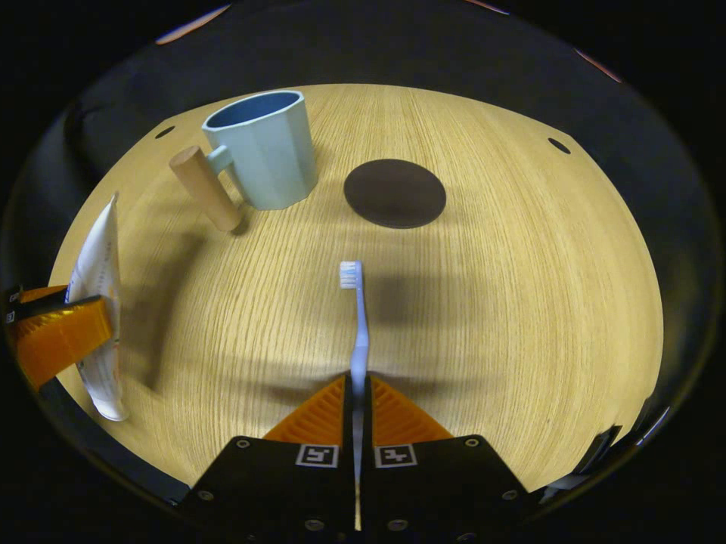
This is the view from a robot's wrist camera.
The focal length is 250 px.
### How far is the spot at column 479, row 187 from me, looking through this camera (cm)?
That's 23.2 cm.

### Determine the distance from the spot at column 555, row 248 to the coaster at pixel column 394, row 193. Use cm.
Around 18.4 cm, point to point.

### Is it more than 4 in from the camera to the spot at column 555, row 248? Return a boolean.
True

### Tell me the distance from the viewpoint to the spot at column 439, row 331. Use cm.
That's 16.2 cm.

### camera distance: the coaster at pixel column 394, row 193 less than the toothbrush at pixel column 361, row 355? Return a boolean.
False

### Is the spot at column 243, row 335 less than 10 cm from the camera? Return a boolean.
False

